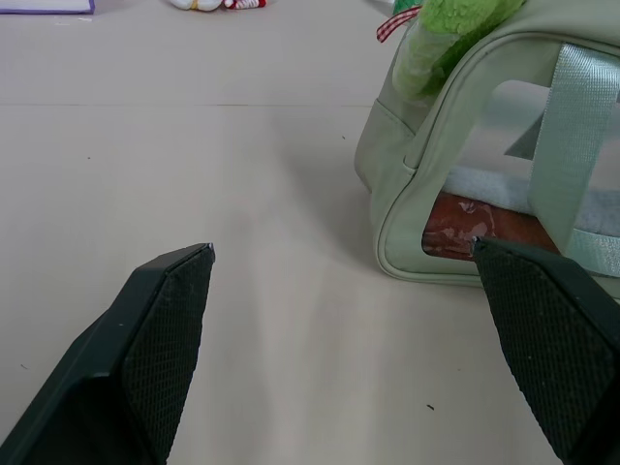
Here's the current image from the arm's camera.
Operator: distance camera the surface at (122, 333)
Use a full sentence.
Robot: The range from the camera to the surface at (122, 333) is 2.4 in.
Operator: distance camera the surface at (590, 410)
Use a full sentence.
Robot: The range from the camera to the surface at (590, 410) is 2.4 in.
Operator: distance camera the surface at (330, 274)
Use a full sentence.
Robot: The range from the camera to the surface at (330, 274) is 8.8 in.
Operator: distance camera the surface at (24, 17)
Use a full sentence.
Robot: The range from the camera to the surface at (24, 17) is 13.8 in.
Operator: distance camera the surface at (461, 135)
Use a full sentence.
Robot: The range from the camera to the surface at (461, 135) is 6.8 in.
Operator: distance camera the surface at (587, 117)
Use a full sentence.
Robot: The range from the camera to the surface at (587, 117) is 6.2 in.
